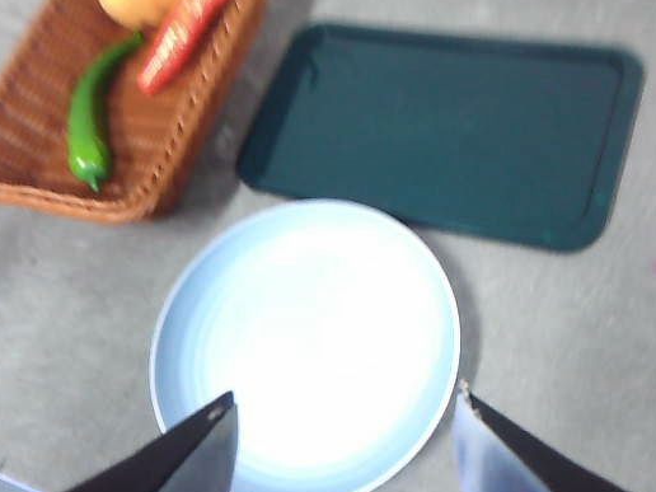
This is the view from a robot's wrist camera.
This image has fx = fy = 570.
- the plate at <315, 310> lateral displacement (m; count right as positive): -0.021
- gripper-frame offset to the pepper at <89, 151> (m; count right and down and forward as positive): [-0.198, -0.015, 0.350]
- depth reading for the plate at <315, 310> (m): 0.379
